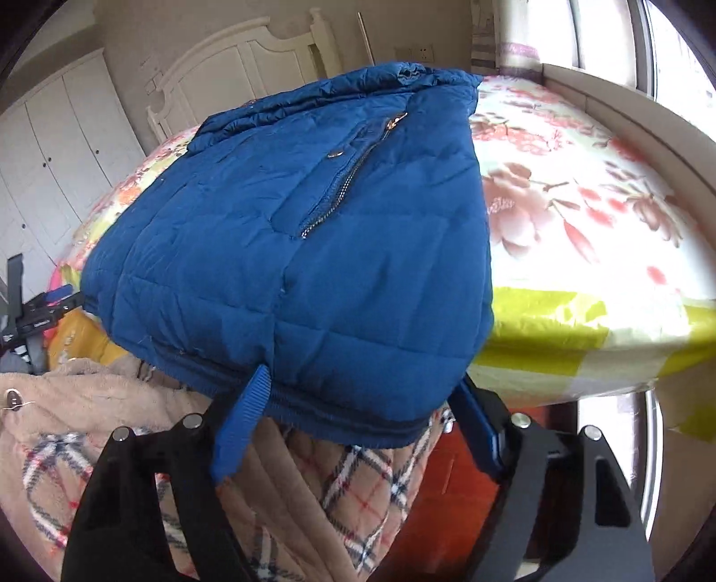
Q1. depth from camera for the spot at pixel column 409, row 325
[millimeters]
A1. 87 mm.

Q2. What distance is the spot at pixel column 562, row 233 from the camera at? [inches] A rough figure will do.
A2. 4 in.

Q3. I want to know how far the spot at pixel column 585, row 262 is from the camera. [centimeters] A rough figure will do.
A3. 9 cm.

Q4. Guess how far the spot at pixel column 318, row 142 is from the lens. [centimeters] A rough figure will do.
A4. 20 cm.

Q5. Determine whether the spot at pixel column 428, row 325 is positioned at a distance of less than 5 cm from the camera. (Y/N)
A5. N.

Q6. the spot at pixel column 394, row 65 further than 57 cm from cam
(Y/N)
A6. N.

